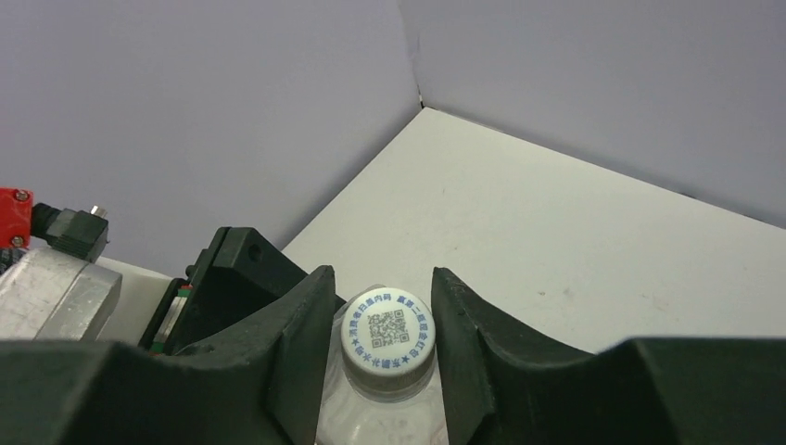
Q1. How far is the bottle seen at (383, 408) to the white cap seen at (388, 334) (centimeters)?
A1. 2.7 centimeters

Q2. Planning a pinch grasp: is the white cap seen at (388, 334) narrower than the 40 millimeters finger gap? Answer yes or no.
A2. yes

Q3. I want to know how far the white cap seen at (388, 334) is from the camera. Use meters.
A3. 0.116 meters

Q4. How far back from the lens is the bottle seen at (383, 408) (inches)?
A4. 4.9 inches

